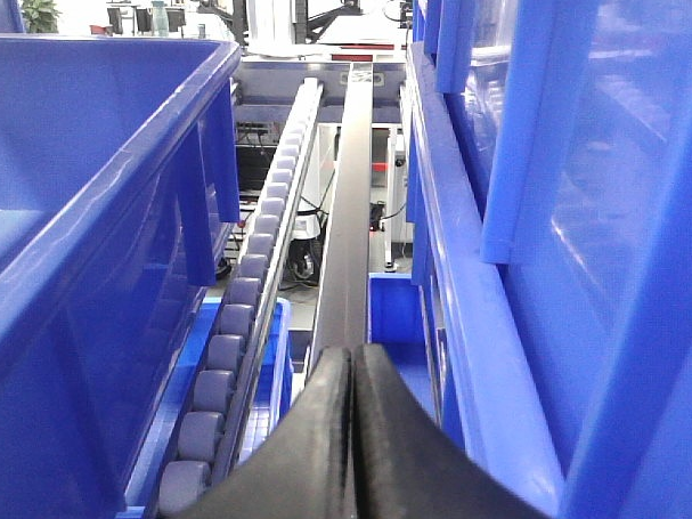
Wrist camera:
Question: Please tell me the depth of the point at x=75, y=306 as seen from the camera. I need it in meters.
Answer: 0.227 meters

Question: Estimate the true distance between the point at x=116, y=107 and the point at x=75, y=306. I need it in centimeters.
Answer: 31.9 centimeters

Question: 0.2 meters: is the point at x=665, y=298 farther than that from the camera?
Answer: no

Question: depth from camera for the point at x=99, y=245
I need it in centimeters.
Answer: 23.0 centimeters

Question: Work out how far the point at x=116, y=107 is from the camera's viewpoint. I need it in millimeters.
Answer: 492 millimeters

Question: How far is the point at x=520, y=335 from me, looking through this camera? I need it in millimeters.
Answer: 176 millimeters

